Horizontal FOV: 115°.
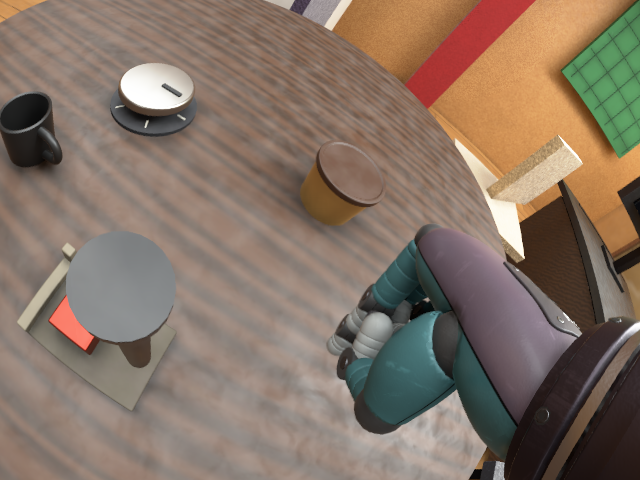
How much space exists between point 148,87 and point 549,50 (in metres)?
3.369

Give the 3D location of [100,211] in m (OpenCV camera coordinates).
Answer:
(-0.237, -0.031, 0.287)

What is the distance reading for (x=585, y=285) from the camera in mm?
1283

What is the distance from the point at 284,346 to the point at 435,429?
246 mm

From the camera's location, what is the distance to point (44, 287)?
21.0cm

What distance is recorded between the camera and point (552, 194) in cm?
313.1

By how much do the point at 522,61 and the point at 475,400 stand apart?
3.414m

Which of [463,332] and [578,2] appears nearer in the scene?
[463,332]

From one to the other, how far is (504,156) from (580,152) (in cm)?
95.2

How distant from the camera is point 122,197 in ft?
1.008

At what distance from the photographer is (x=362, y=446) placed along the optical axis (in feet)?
1.006

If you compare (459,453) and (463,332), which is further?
(459,453)

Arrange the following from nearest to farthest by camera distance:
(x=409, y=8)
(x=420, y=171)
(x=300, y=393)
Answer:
(x=300, y=393) < (x=420, y=171) < (x=409, y=8)

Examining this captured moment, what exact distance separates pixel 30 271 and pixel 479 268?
358mm

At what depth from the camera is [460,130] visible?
3.087m

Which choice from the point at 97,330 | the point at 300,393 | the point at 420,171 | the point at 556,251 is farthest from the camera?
the point at 556,251

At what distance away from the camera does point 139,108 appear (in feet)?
1.077

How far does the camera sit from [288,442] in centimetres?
27.5

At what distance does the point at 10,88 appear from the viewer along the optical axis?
0.267m

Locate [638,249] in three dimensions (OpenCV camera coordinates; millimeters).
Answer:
(2338, 70, 1500)

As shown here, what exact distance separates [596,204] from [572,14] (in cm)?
232.7

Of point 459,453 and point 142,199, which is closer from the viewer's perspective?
point 142,199

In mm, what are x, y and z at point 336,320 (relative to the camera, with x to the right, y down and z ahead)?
(20, 96, 373)
